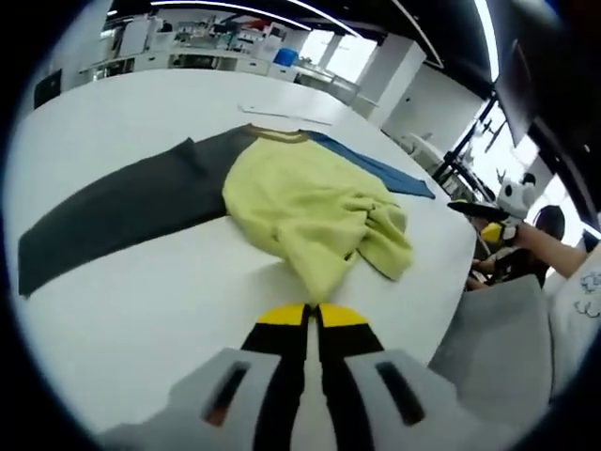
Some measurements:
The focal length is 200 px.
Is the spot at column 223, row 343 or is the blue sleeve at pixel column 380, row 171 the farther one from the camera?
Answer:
The blue sleeve at pixel column 380, row 171 is further.
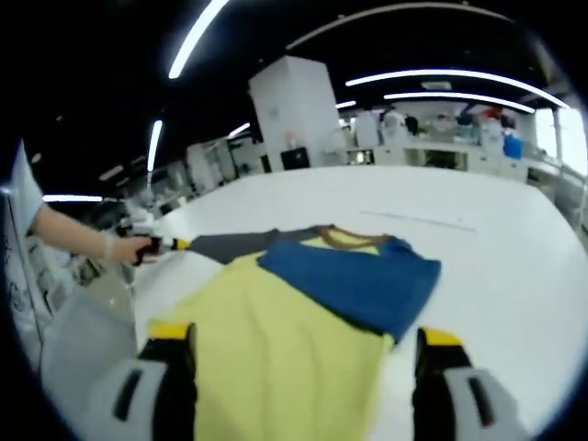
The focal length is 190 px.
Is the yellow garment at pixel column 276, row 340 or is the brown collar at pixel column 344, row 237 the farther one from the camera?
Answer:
The brown collar is further.
